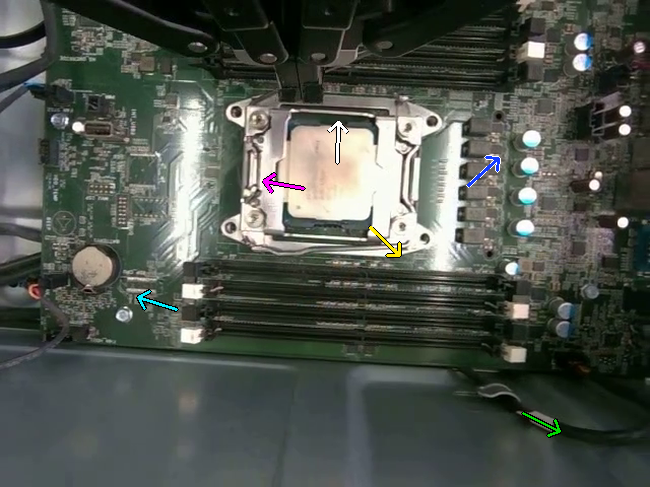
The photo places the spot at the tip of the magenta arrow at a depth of 0.189 m.
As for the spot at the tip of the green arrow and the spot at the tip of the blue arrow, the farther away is the spot at the tip of the blue arrow.
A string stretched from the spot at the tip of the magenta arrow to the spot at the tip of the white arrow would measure 0.044 m.
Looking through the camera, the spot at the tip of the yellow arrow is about 0.195 m away.
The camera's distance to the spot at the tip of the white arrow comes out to 0.190 m.
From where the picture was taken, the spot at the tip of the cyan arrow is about 0.200 m away.
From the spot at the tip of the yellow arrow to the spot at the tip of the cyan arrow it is 0.131 m.
